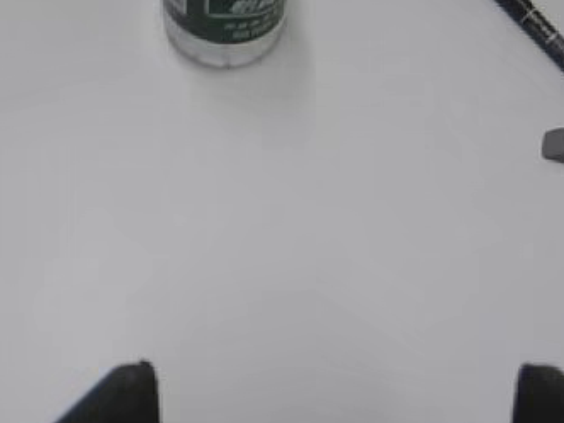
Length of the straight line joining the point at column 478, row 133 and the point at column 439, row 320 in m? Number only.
0.099

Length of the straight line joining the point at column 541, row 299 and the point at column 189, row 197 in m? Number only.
0.167

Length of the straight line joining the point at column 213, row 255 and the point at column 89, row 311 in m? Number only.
0.057

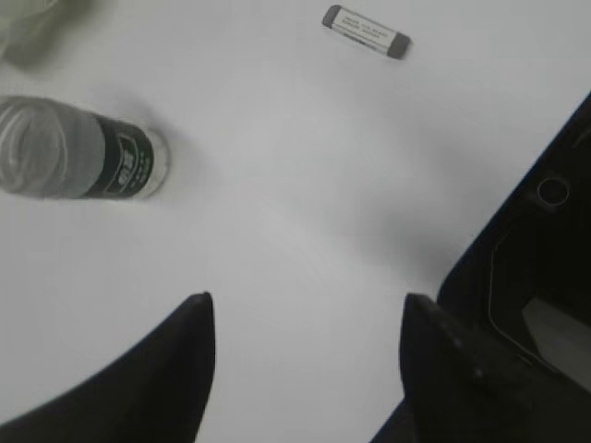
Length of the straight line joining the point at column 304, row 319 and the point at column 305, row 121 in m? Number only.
0.145

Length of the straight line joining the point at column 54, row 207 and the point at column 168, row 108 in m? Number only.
0.132

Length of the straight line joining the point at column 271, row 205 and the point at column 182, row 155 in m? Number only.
0.083

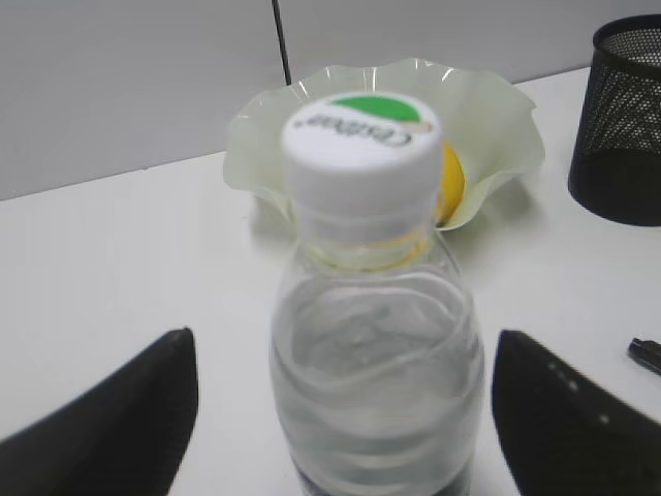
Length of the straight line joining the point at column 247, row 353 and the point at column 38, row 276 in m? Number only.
0.167

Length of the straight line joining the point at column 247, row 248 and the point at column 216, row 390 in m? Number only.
0.105

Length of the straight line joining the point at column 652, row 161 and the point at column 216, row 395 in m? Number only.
0.269

